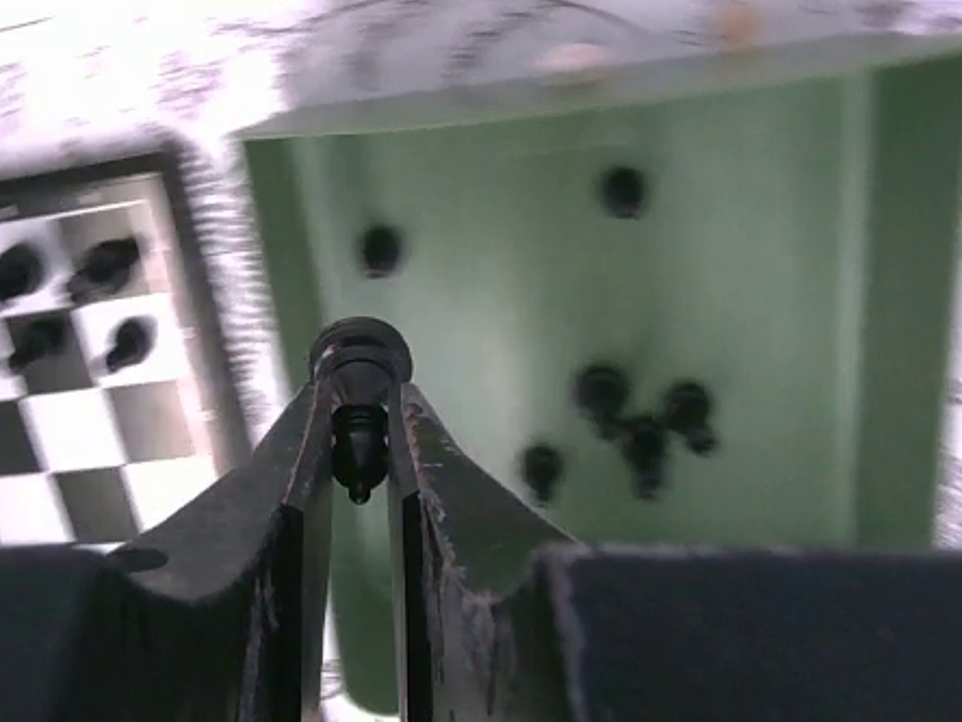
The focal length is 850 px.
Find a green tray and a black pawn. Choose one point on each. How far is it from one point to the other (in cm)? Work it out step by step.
Green tray: at (778, 274), depth: about 27.4 cm
Black pawn: at (133, 339), depth: about 29.2 cm
Gap in the image plane: about 21.5 cm
Depth gap = 29.2 - 27.4 = 1.8 cm
Total distance = sqrt(gap in the image plane^2 + depth gap^2) = sqrt(21.5^2 + 1.8^2) = 21.6 cm
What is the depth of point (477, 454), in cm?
31.0
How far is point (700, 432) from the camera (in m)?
0.27
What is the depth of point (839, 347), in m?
0.28
